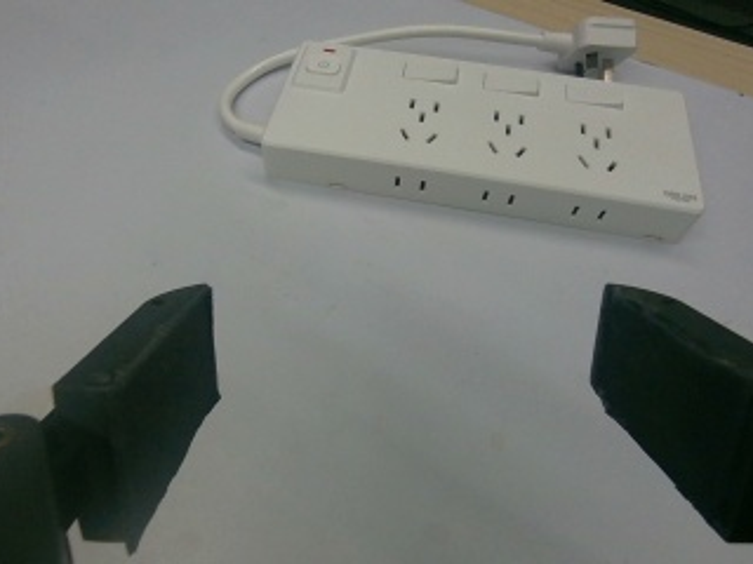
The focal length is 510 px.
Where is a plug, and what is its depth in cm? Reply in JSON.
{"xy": [591, 50], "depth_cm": 29.5}
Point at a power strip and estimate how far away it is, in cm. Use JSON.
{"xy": [561, 149], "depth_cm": 25.1}
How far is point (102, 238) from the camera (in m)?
0.25
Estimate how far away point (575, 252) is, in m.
0.25
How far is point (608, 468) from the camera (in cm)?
19.6
